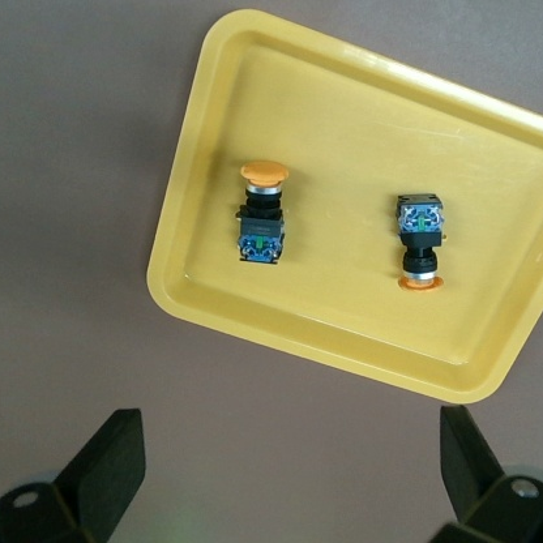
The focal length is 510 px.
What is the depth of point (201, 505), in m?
0.56
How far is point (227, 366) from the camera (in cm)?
49.2
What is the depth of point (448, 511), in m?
0.55
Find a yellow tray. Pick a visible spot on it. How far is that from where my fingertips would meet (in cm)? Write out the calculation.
Where the fingertips would meet: at (292, 416), depth ≈ 16.4 cm
Yellow tray: at (367, 131), depth ≈ 41.1 cm
Ahead = object depth - fingertip depth = 41.1 - 16.4 = 24.7 cm
Right of the fingertips ≈ 4.5 cm
Down from the fingertips ≈ -14.2 cm
Straight-line distance = √(ahead² + right² + down²) = √(24.7² + 4.5² + (-14.2)²) = 28.8 cm
